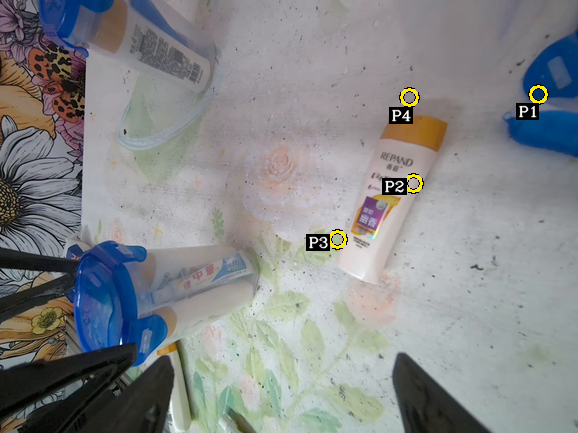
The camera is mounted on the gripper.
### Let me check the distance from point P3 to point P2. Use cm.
7.9 centimetres

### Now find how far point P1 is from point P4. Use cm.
7.5 centimetres

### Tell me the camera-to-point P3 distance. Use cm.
22.9 centimetres

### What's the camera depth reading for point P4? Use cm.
20.0 centimetres

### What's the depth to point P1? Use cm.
16.0 centimetres

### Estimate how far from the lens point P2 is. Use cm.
17.6 centimetres

